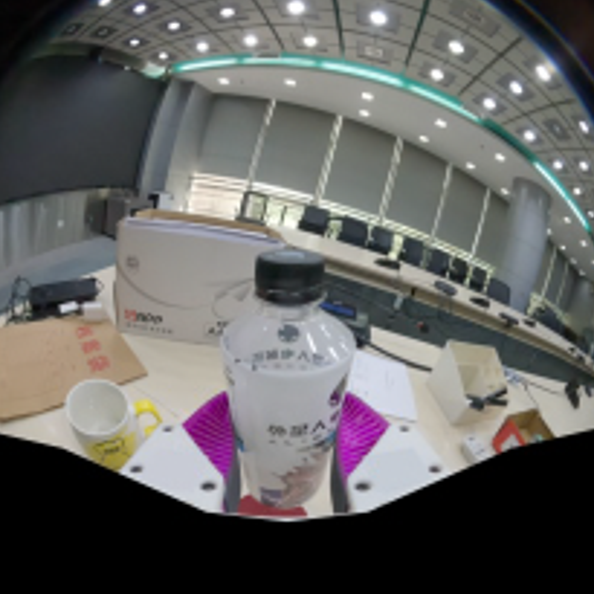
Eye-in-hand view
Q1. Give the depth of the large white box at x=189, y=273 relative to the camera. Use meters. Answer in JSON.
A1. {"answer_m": 0.40}

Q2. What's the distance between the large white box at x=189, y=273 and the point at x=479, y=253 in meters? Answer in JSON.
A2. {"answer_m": 6.91}

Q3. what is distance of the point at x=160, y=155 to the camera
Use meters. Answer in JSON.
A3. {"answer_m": 3.45}

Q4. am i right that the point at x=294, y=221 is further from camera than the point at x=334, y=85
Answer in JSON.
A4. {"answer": true}

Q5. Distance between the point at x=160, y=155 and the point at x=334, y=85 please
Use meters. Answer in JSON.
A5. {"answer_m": 3.14}

